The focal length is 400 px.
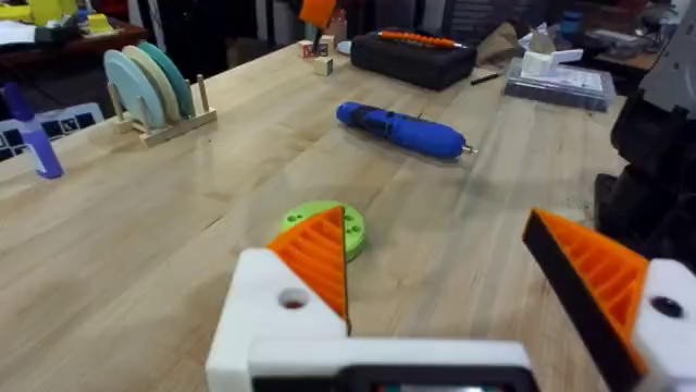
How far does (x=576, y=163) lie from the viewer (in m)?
0.586

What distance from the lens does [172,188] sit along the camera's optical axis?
18.99 inches

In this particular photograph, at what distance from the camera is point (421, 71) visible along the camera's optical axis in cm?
78.4

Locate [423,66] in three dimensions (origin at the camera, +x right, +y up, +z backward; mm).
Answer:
(154, 260, -775)

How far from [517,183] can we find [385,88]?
359 millimetres

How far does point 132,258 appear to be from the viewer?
15.24 inches

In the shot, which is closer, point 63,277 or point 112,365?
point 112,365

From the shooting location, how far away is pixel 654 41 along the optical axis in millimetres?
1594

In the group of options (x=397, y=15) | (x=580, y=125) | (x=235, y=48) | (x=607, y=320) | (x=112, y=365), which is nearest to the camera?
(x=607, y=320)

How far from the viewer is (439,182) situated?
527 millimetres

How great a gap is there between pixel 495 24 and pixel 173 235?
1.734 m

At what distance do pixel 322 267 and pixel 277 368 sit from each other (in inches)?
1.99

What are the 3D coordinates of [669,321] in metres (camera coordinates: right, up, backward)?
(0.111, -0.041, -0.135)

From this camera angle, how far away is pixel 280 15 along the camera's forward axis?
2772mm

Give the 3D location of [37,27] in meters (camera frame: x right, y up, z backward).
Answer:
(-0.925, 0.518, -1.191)

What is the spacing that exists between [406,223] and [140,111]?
0.394m

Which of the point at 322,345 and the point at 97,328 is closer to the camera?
the point at 322,345

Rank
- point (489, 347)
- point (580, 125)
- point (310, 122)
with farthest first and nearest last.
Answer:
point (580, 125) → point (310, 122) → point (489, 347)

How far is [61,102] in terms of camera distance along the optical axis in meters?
1.340

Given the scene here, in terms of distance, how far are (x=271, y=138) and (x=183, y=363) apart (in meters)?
0.367

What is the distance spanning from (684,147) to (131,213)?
547mm

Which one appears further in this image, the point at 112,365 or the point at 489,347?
the point at 112,365

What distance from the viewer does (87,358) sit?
0.988ft
